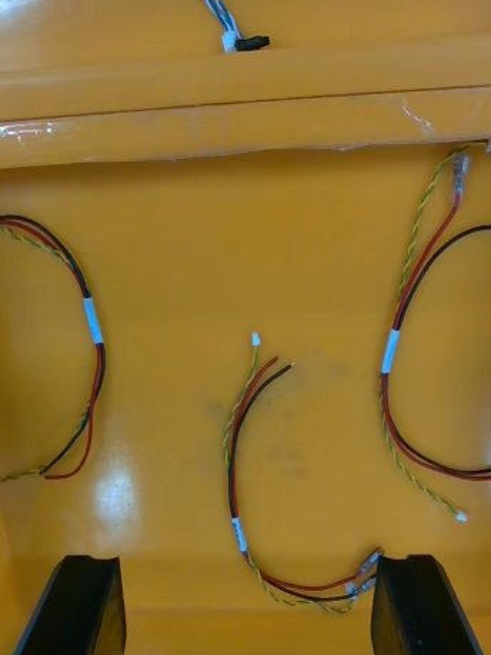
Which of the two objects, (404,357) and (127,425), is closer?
(404,357)

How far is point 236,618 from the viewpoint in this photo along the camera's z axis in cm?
34.3

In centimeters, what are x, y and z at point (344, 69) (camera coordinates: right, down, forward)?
(3.1, -8.1, 17.3)

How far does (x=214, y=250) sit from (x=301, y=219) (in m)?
0.043

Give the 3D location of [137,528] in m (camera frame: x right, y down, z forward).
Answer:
(-0.061, 0.114, 0.326)

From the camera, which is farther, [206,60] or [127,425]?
[127,425]

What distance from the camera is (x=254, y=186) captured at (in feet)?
0.823

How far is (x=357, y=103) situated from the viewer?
0.176 meters

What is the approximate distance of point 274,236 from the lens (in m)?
0.259

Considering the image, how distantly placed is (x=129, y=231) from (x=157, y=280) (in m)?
0.027

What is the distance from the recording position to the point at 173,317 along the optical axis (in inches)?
10.90

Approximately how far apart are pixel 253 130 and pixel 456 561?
0.269 metres

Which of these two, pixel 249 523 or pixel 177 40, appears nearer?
pixel 177 40

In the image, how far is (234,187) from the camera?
25.2 cm

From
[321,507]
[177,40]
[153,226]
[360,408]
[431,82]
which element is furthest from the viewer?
[321,507]

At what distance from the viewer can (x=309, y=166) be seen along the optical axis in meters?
0.247

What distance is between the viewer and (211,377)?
28.8cm

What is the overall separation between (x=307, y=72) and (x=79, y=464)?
23.6cm

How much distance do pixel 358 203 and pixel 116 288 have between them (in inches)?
4.78

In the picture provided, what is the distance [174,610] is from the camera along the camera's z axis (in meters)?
0.347

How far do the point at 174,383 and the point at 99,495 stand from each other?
0.280 ft

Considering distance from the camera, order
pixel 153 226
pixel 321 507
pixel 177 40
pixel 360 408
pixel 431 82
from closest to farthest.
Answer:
pixel 431 82 → pixel 177 40 → pixel 153 226 → pixel 360 408 → pixel 321 507

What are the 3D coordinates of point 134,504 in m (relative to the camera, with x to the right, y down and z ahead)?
(-0.062, 0.099, 0.320)
